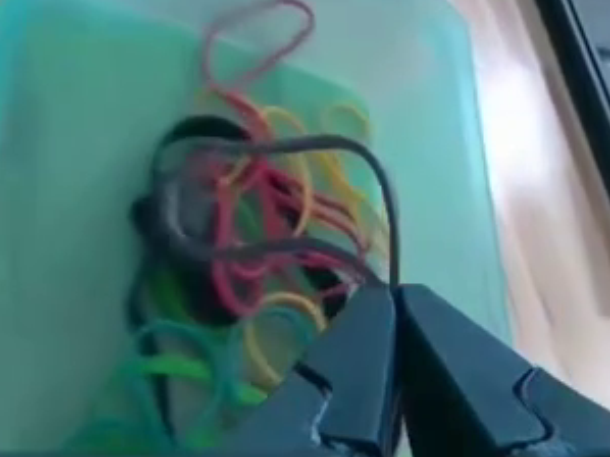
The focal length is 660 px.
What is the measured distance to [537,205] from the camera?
37.7cm

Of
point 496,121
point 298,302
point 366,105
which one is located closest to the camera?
point 298,302

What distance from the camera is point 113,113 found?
0.887 feet

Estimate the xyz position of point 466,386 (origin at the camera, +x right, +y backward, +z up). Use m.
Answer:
(0.018, -0.072, -0.017)

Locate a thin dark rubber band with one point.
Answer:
(378,170)

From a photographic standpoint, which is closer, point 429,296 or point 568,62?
point 429,296

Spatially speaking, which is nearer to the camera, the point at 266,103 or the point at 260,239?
the point at 260,239

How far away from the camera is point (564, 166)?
40.5cm

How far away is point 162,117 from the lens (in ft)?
0.920

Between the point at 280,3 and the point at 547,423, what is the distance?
0.265 m

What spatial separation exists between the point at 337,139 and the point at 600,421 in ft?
0.837

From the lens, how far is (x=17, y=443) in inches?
8.25

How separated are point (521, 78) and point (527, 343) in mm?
183

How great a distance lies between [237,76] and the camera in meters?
0.307

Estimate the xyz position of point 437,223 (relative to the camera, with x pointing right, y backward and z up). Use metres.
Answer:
(0.067, -0.331, 0.003)

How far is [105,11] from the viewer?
0.946 feet

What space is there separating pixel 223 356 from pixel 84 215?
2.91 inches

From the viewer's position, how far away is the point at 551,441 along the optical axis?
0.060 metres
